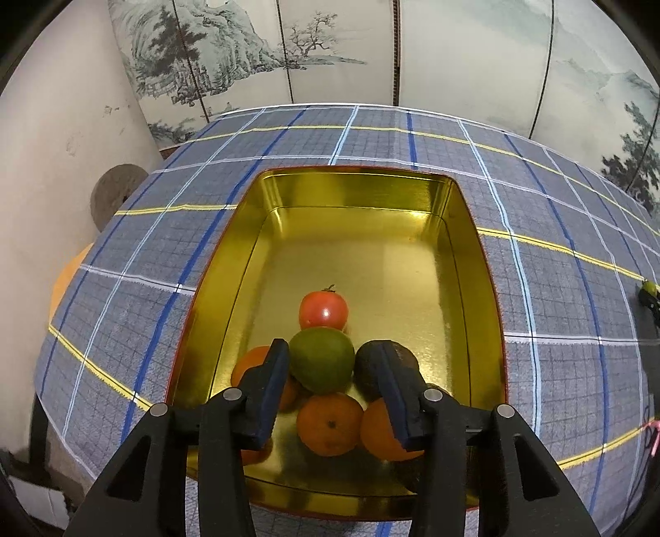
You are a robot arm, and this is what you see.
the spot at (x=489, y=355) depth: 12.0 cm
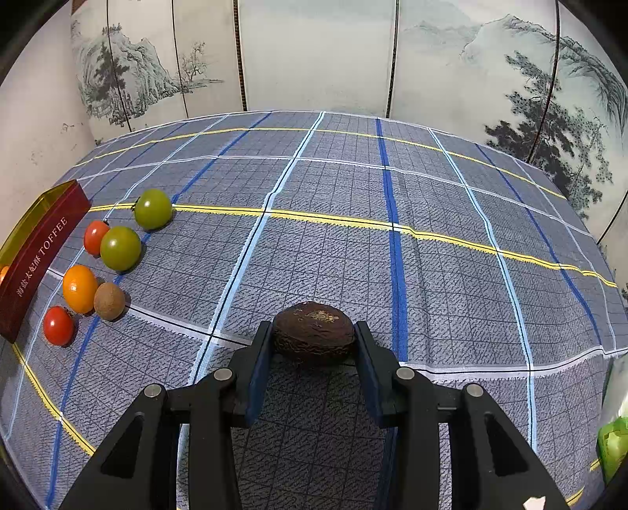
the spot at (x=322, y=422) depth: 9.7 cm
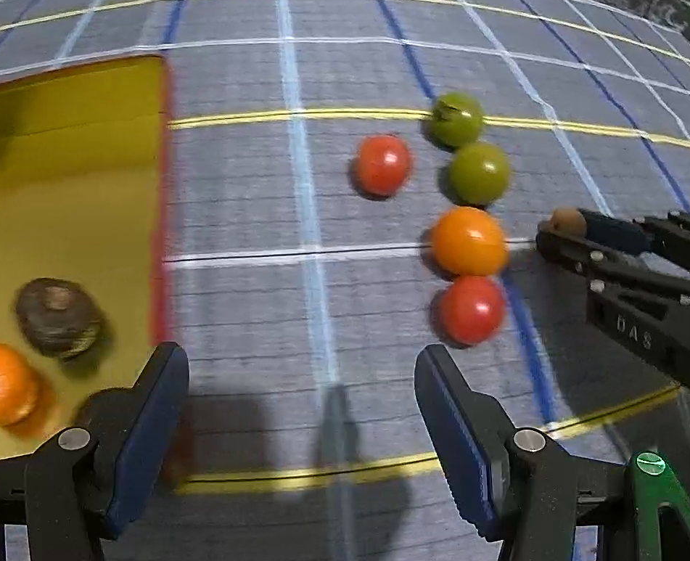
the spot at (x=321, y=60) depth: 32.1 cm
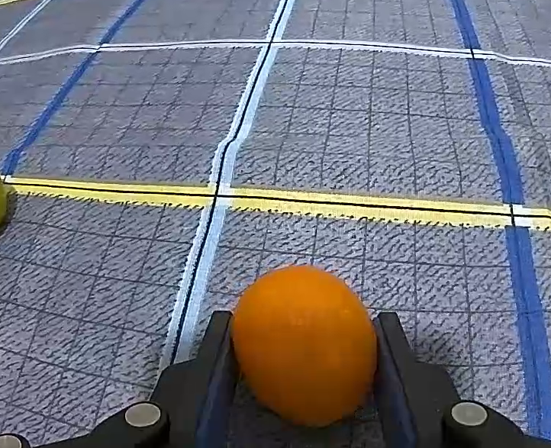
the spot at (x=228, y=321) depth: 11.3 cm
